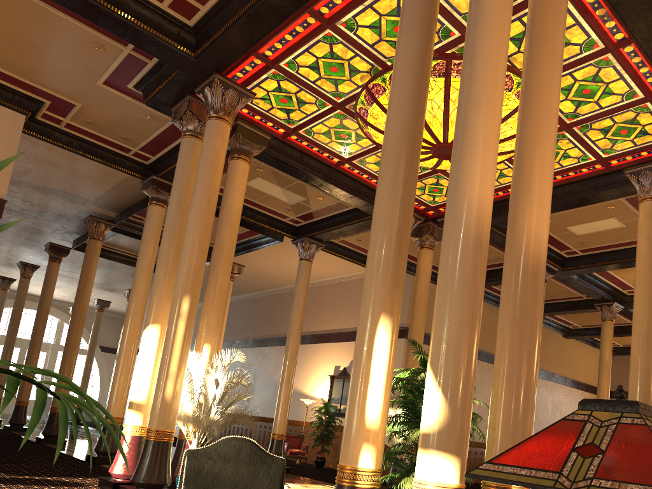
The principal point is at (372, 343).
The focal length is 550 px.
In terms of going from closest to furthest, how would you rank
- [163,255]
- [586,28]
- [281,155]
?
[586,28] < [163,255] < [281,155]

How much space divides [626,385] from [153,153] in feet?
70.6

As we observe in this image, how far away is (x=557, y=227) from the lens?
12.4m

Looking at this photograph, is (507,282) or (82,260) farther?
(82,260)

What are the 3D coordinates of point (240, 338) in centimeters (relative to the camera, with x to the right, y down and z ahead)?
(-537, -20, 2297)

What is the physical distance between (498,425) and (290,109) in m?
6.81

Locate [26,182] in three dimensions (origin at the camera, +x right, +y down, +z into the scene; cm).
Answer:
(-861, -401, 1380)

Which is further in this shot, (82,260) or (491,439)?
(82,260)

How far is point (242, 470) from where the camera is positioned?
9.87 feet

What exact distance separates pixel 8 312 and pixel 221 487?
31685 mm

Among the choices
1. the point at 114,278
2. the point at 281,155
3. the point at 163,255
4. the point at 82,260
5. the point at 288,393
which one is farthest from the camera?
the point at 114,278

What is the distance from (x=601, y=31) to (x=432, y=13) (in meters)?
2.74

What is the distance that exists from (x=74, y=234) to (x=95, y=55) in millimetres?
10950

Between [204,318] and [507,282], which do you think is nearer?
[507,282]

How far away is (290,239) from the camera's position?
51.5ft

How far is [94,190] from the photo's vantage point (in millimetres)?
13810

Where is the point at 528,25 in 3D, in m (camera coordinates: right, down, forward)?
(1.41, -2.90, 5.05)

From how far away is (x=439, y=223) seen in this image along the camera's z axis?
1187 centimetres

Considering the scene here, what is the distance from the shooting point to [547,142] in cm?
473

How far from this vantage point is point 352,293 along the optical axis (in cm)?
1820

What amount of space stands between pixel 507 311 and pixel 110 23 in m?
6.37

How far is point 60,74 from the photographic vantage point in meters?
8.79

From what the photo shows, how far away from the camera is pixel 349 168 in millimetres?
10742
